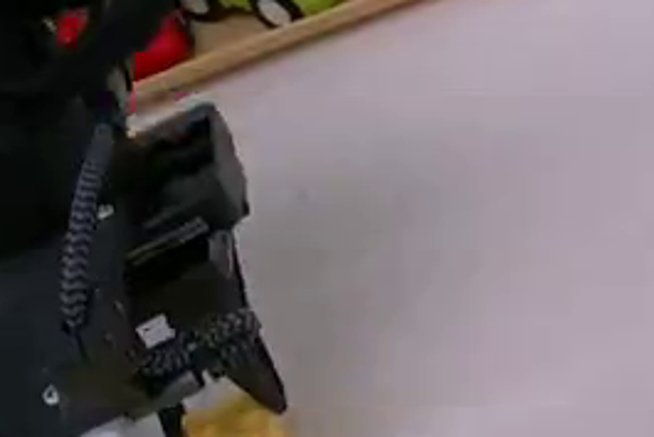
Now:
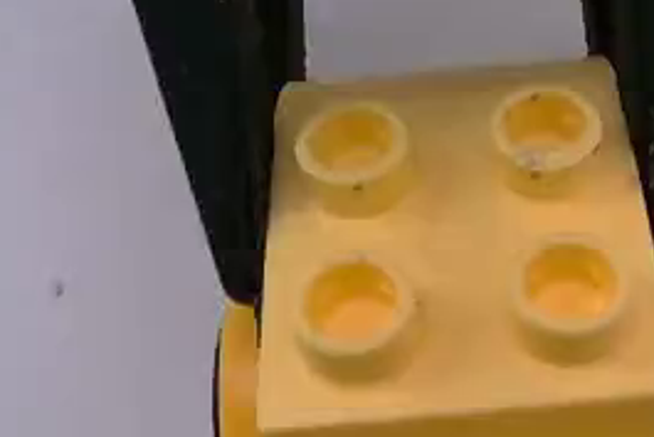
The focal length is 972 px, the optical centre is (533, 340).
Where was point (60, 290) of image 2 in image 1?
out of view
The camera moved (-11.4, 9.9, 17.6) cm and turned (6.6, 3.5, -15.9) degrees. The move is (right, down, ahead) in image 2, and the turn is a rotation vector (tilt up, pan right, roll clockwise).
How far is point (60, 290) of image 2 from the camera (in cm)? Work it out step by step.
Same point in image 1: out of view, so can't triangulate
Depth: about 14.2 cm
